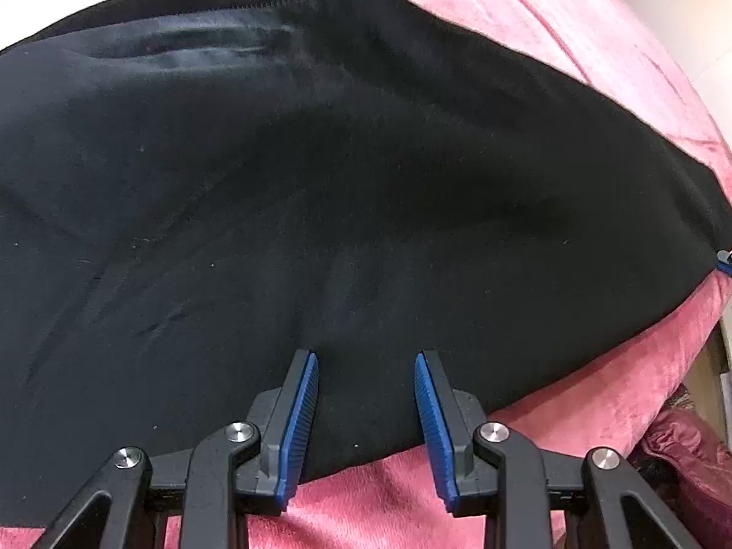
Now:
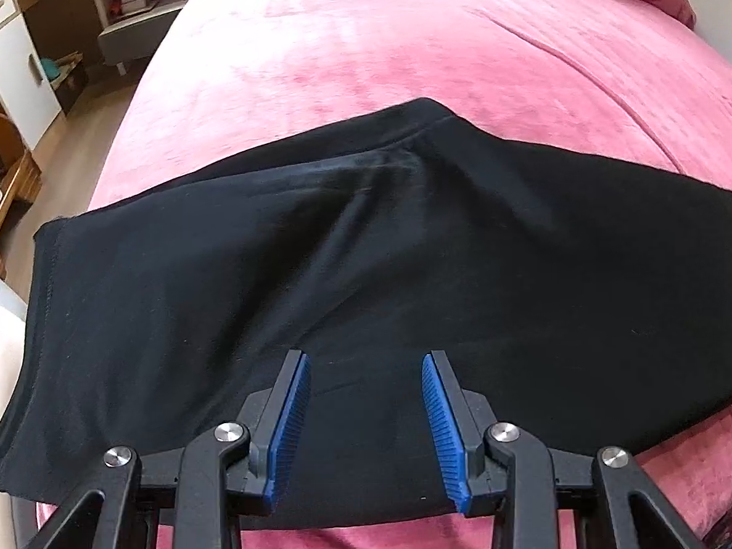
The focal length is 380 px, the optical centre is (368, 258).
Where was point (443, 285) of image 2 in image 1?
[354, 159]
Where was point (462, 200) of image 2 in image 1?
[378, 64]
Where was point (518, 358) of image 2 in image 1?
[448, 253]
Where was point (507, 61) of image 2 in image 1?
out of view
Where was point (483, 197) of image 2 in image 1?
[403, 66]
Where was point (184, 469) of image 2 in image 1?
on the gripper
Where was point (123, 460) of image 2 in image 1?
on the gripper
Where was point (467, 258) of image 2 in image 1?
[384, 130]
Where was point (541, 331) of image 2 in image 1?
[470, 224]
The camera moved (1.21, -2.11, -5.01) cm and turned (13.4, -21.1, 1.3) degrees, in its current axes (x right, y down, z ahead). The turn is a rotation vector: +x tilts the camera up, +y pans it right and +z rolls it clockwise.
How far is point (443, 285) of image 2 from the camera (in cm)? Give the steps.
Match in image 1: (354, 159)
Lens distortion: small
Without the rotation = (354, 159) rotated by (-13.4, 21.1, -1.3) degrees = (496, 247)
Shift in x = 496 - 443 = 53 px
Pixels from centre = 496 - 368 = 128 px
Depth = (focal length × move right - pixels from centre × move ahead) / shift = (380 × 1.21 - 128 × (-5.01)) / 53 = (459.8 - (-641.28)) / 53 = 1101.08 / 53 = 20.8 cm
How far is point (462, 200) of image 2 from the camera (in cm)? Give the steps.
Match in image 1: (378, 64)
Lens distortion: too large to triangulate
Depth ≈ 23.3 cm
